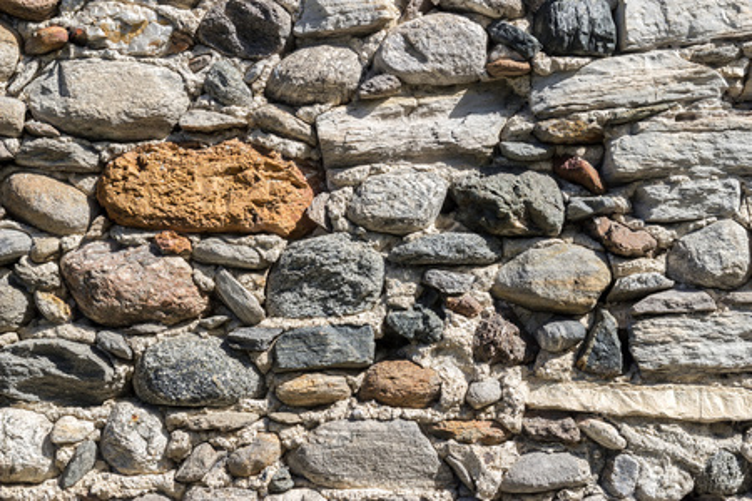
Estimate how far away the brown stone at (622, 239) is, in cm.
216.4
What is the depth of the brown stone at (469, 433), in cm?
212.7
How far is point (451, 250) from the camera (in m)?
2.193
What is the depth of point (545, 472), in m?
2.076
